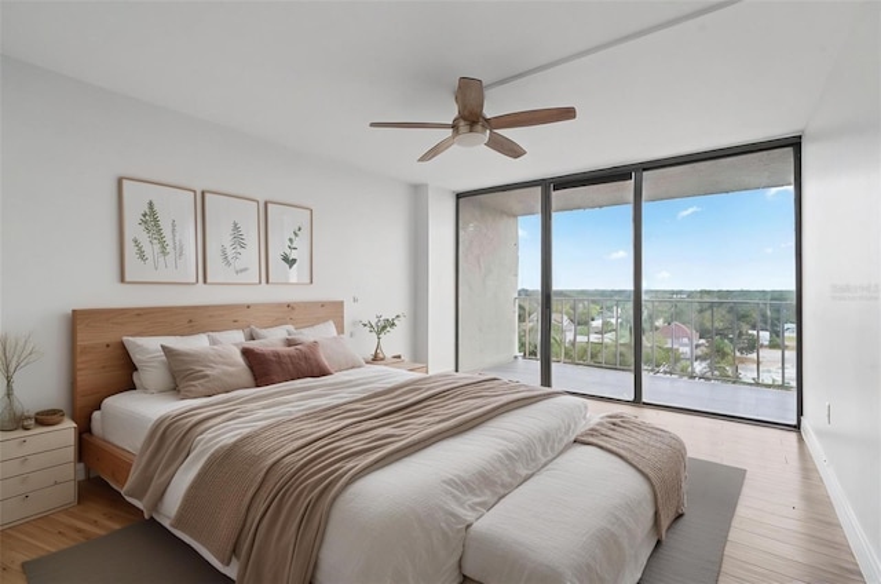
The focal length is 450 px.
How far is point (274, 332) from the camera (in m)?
3.610
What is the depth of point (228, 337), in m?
3.346
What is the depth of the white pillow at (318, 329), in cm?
398.6
